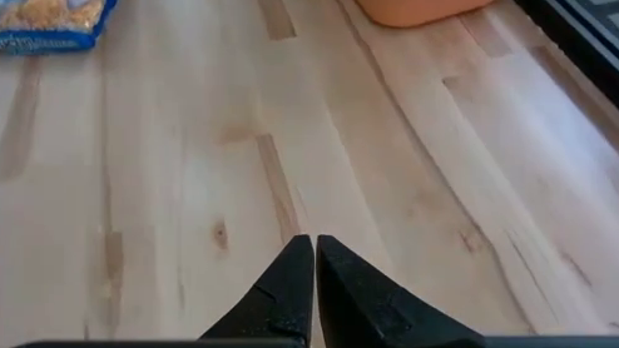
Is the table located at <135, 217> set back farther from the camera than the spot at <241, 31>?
no
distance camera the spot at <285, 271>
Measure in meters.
Roughly 0.082 meters.
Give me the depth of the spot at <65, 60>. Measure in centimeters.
34.3 centimeters from the camera.
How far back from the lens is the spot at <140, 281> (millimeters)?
The camera is 228 millimeters from the spot at <140, 281>.
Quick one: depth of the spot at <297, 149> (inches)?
11.0 inches.
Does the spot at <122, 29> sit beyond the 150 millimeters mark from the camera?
yes
